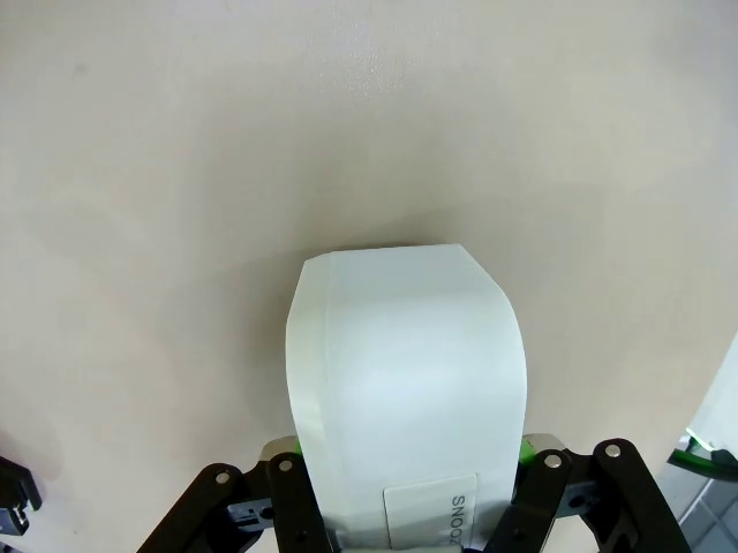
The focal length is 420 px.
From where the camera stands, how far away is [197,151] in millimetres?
120

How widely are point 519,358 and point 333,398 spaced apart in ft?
0.128

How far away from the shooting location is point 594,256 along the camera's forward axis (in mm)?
155

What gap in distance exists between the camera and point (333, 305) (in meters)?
0.086

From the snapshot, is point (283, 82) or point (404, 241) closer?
point (283, 82)

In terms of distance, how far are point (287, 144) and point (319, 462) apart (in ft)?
0.310

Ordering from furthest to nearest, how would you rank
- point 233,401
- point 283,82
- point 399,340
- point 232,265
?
point 233,401
point 232,265
point 283,82
point 399,340

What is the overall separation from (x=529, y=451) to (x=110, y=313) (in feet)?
0.496

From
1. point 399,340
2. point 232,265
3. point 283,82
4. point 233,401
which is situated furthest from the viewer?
point 233,401

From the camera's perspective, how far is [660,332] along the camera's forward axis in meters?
0.177

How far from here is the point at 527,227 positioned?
146 mm

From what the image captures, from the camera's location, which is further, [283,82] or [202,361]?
[202,361]

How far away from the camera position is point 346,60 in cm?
11.6

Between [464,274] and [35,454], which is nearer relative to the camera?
[464,274]

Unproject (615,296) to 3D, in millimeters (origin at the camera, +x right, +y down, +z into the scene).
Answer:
(105, 0, 164)

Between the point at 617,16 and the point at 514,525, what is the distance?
17.5 cm

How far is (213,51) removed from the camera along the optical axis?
10.8 cm

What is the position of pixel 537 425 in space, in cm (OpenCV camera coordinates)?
(7.8, 6.3, 18.7)

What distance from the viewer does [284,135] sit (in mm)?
122

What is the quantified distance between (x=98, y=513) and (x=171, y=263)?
0.166 m

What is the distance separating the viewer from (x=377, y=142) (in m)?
0.128

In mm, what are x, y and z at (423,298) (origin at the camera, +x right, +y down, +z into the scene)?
(10, 0, 88)

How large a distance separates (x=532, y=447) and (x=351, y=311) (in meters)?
0.066
